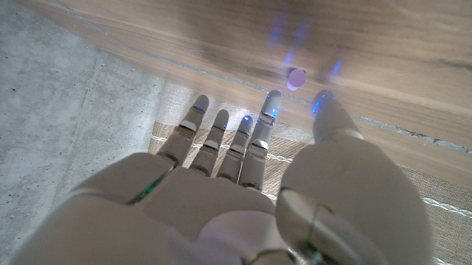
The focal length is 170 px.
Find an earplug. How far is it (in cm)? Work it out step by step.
Pixel: (296, 77)
Edges: (287, 78), (305, 81)
Size in the image = sqrt((305 - 287)**2 + (81 - 78)**2) = 18 px
Real size ~ 1.5 cm
Depth = focal length * real size / size in the image = 170 * 1.5 / 18 = 14.2 cm
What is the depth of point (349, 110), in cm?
17.2
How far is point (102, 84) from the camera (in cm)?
44.6
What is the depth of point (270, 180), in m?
0.478
